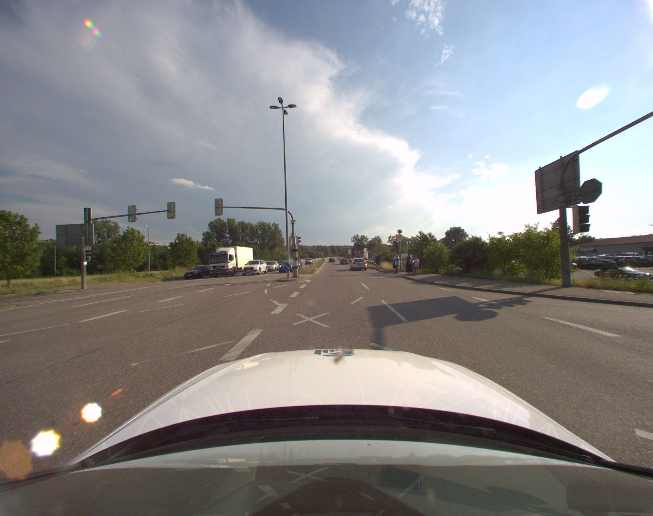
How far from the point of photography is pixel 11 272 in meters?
26.0

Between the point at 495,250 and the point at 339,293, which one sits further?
the point at 495,250

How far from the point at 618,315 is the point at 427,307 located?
4.42 metres

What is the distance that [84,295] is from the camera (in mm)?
15255

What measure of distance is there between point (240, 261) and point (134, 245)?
24.4 metres

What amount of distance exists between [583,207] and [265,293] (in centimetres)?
1348

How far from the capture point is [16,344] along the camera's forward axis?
188 inches

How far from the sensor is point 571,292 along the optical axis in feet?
29.6

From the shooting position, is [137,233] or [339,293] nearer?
[339,293]

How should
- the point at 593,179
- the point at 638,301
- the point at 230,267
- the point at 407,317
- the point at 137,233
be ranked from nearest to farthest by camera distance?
the point at 407,317
the point at 638,301
the point at 593,179
the point at 230,267
the point at 137,233

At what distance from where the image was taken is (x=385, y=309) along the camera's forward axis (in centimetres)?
713

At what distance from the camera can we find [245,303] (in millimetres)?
8124

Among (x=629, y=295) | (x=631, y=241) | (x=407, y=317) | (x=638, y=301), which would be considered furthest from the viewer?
(x=631, y=241)

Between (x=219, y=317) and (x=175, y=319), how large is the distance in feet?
3.41

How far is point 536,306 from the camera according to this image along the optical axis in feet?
23.6

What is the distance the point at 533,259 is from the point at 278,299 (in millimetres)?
13615

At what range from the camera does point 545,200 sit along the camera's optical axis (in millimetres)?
11894

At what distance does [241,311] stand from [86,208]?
854 inches

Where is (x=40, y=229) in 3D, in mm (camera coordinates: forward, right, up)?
(28670, -34057, 3095)

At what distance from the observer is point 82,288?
62.4ft

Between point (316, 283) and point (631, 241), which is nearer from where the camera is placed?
point (316, 283)

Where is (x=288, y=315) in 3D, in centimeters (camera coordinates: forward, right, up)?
(659, -116, -156)

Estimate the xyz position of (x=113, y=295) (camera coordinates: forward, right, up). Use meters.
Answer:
(13.92, -12.41, -2.17)
